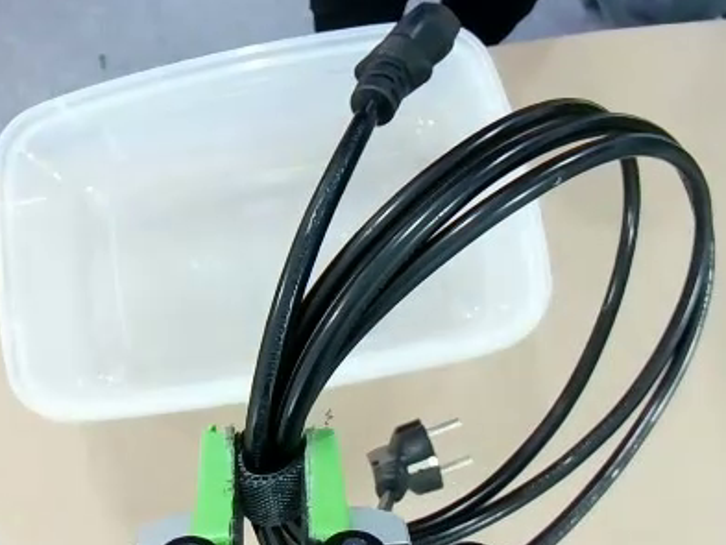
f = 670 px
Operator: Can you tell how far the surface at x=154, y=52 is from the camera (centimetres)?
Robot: It's roughly 152.7 centimetres from the lens.
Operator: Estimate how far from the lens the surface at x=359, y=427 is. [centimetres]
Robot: Somewhere near 47.4 centimetres.
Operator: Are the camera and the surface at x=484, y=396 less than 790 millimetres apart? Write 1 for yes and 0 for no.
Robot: 1
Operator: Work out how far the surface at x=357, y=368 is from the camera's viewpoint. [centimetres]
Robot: 37.6 centimetres from the camera.
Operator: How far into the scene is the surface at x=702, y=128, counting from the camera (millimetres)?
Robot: 523 millimetres, roughly.
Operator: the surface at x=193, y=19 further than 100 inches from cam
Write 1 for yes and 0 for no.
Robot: 0
